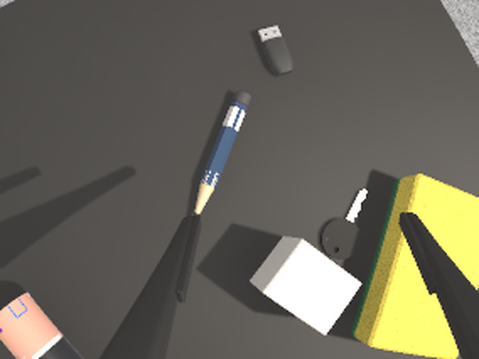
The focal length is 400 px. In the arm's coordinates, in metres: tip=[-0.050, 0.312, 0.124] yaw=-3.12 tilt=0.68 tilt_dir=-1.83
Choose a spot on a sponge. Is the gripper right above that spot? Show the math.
Sponge: pixel (397, 278)
Where the gripper would land if lowered vertically: (245, 221)
Error right in the image ≈ 0.088 m
Error up in the image ≈ -0.038 m
Image right, in the arm's axes = (cos(yaw), sin(yaw)) = (cos(-3.12), sin(-3.12)) = (-1.000, -0.022)
Image up, in the arm's axes = (-sin(yaw), cos(yaw)) = (0.022, -1.000)
Move = error right × image right + error up × image up = 0.088 × (-1.000, -0.022) + (-0.038) × (0.022, -1.000) = (-0.089, 0.036) m
Goal = tip + move = (-0.050, 0.312) + (-0.089, 0.036) = (-0.139, 0.348) m
Distance to move = √((-0.089)² + 0.036²) = 0.096 m
Lined up (within 0.02 m)? 0.096 ≥ 0.02, so no
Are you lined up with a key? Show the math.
Key: pixel (343, 233)
Where the gripper would land if lowered vertically: (245, 221)
Error right in the image ≈ 0.064 m
Error up in the image ≈ -0.008 m
Image right, in the arm's axes = (cos(yaw), sin(yaw)) = (cos(-3.12), sin(-3.12)) = (-1.000, -0.022)
Image up, in the arm's axes = (-sin(yaw), cos(yaw)) = (0.022, -1.000)
Move = error right × image right + error up × image up = 0.064 × (-1.000, -0.022) + (-0.008) × (0.022, -1.000) = (-0.064, 0.007) m
Goal = tip + move = (-0.050, 0.312) + (-0.064, 0.007) = (-0.114, 0.319) m
Distance to move = √((-0.064)² + 0.007²) = 0.064 m
Lined up (within 0.02 m)? 0.064 ≥ 0.02, so no
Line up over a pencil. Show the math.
Pencil: pixel (221, 149)
Where the gripper would land if lowered vertically: (245, 221)
Error right in the image ≈ -0.016 m
Error up in the image ≈ 0.043 m
Image right, in the arm's axes = (cos(yaw), sin(yaw)) = (cos(-3.12), sin(-3.12)) = (-1.000, -0.022)
Image up, in the arm's axes = (-sin(yaw), cos(yaw)) = (0.022, -1.000)
Move = error right × image right + error up × image up = -0.016 × (-1.000, -0.022) + 0.043 × (0.022, -1.000) = (0.017, -0.043) m
Goal = tip + move = (-0.050, 0.312) + (0.017, -0.043) = (-0.033, 0.269) m
Distance to move = √(0.017² + (-0.043)²) = 0.046 m
Lined up before the move (within 0.02 m)? 0.046 ≥ 0.02, so no
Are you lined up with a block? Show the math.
Block: pixel (306, 283)
Where the gripper would land if lowered vertically: (245, 221)
Error right in the image ≈ 0.025 m
Error up in the image ≈ -0.034 m
Image right, in the arm's axes = (cos(yaw), sin(yaw)) = (cos(-3.12), sin(-3.12)) = (-1.000, -0.022)
Image up, in the arm's axes = (-sin(yaw), cos(yaw)) = (0.022, -1.000)
Move = error right × image right + error up × image up = 0.025 × (-1.000, -0.022) + (-0.034) × (0.022, -1.000) = (-0.026, 0.033) m
Goal = tip + move = (-0.050, 0.312) + (-0.026, 0.033) = (-0.076, 0.345) m
Distance to move = √((-0.026)² + 0.033²) = 0.042 m
Lined up (within 0.02 m)? 0.042 ≥ 0.02, so no
